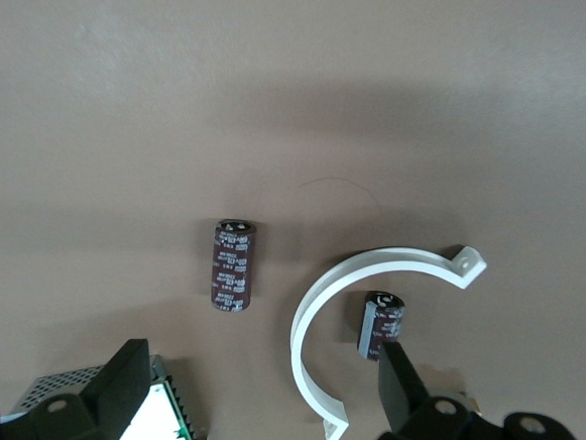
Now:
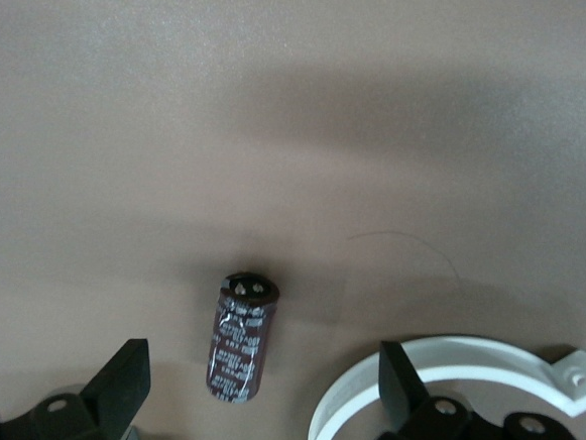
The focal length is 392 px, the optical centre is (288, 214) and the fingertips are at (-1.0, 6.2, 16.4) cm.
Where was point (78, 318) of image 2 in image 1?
[109, 272]
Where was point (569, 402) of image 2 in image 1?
[459, 278]
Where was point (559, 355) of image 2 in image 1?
[454, 253]
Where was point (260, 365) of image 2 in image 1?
[249, 282]
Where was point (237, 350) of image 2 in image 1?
[232, 270]
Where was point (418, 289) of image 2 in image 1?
[352, 216]
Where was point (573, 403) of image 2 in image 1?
[462, 278]
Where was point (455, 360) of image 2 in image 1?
[383, 260]
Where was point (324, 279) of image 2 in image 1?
[287, 216]
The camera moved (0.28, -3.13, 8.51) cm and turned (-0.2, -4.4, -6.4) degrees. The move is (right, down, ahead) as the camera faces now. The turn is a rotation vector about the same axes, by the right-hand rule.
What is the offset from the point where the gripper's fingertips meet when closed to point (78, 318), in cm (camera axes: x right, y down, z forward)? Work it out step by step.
Match in image 1: (109, 272)
Lens distortion: small
Corrected for the turn = (109, 272) rotated by (0.2, 4.4, 6.4) degrees = (139, 251)
Parallax in y = 251 - 318 = -67 px
Pixels from centre = 251 - 214 = 37 px
Depth = (focal length * move down - pixels from centre * move ahead) / parallax = (392 * (-3.13) - 37 * 8.51) / (-67) = (-1226.96 - 314.87) / (-67) = -1541.83 / (-67) = 23.0 cm
Right of the camera ~ -12.5 cm
Down from the camera ~ 6.2 cm
Offset = (right, down, depth) - fingertips = (-12.5, 6.2, 23.0) - (-1.0, 6.2, 16.4) = (-11.5, 0.0, 6.6) cm
Between the fingers? no
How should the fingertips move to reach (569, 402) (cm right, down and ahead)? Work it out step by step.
Match in image 1: (459, 278)
Lens distortion: small
Corrected for the turn = (459, 278) rotated by (0.2, 4.4, 6.4) degrees = (487, 300)
Parallax in y = 300 - 402 = -102 px
Pixels from centre = 300 - 214 = 86 px
Depth = (focal length * move down - pixels from centre * move ahead) / parallax = (392 * (-3.13) - 86 * 8.51) / (-102) = (-1226.96 - 731.86) / (-102) = -1958.82 / (-102) = 19.2 cm
Right of the camera ~ 13.9 cm
Down from the camera ~ 9.3 cm
Offset = (right, down, depth) - fingertips = (13.9, 9.3, 19.2) - (-1.0, 6.2, 16.4) = (14.9, 3.1, 2.8) cm
Between the fingers? no
